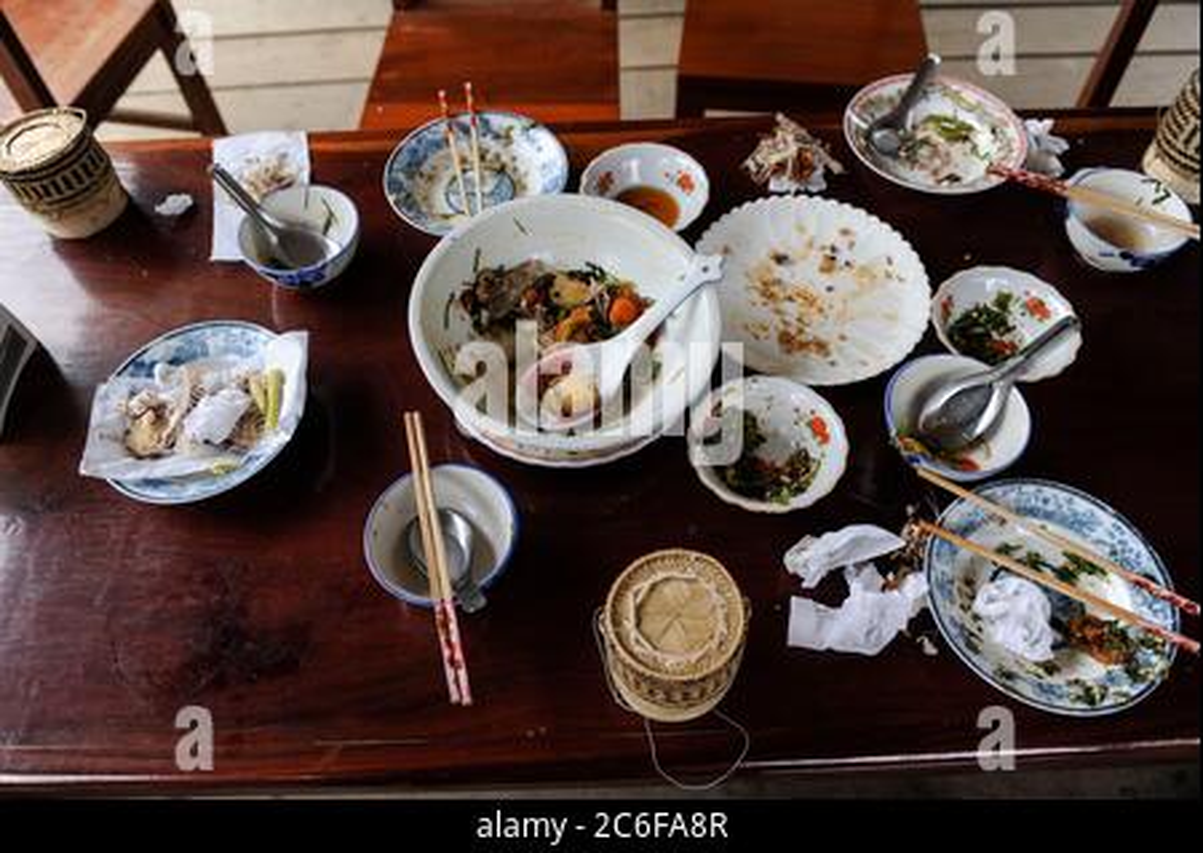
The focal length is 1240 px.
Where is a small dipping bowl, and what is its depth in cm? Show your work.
Position in the image: (453, 498)
Opposite edges: (364, 554), (511, 504)
Apparent size = √((511 - 364)² + (554 - 504)²) = 155 px
Actual size ≈ 11.5 cm
Distance = focal length × actual size / apparent size = 1240 × 11.5 / 155 = 92.0 cm
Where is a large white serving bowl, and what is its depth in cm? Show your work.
Position in the image: (568, 250)
Opposite edges: (415, 279), (717, 348)
Apparent size = √((717 - 415)² + (348 - 279)²) = 310 px
Actual size ≈ 24.5 cm
Distance = focal length × actual size / apparent size = 1240 × 24.5 / 310 = 98.0 cm
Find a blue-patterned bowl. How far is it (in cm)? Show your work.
Position in the image: (1067, 661)
Opposite edges: (958, 501), (1145, 696)
Apparent size = √((1145 - 958)² + (696 - 501)²) = 270 px
Actual size ≈ 19.5 cm
Distance = focal length × actual size / apparent size = 1240 × 19.5 / 270 = 89.6 cm
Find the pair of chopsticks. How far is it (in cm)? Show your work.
Position in the image: (437, 568)
Opposite edges: (410, 413), (461, 704)
Apparent size = √((461 - 410)² + (704 - 413)²) = 295 px
Actual size ≈ 20.1 cm
Distance = focal length × actual size / apparent size = 1240 × 20.1 / 295 = 84.5 cm
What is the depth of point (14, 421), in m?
1.000
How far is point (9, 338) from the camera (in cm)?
100.7
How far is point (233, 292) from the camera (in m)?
1.069
